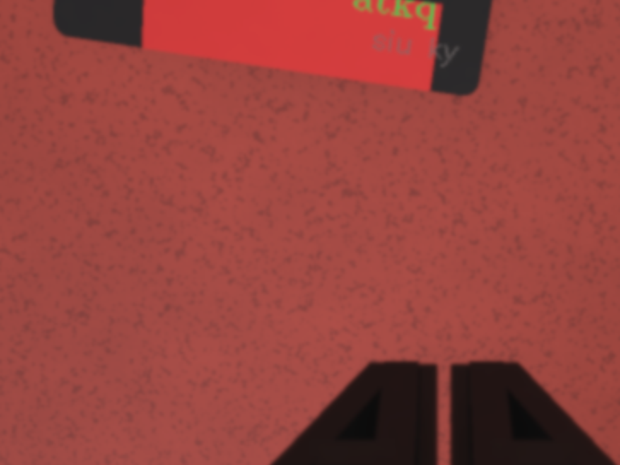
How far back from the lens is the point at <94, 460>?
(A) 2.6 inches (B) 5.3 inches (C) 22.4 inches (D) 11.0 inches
D
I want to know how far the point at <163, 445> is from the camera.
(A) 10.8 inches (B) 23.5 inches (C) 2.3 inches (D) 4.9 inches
A
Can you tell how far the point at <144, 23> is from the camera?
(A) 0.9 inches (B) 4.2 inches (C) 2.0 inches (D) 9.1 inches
D
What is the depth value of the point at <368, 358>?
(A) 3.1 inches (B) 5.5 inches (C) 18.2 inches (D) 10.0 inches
D
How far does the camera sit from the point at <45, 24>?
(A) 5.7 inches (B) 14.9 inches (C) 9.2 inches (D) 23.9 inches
C
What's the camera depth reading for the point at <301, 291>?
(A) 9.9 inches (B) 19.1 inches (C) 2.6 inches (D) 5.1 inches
A
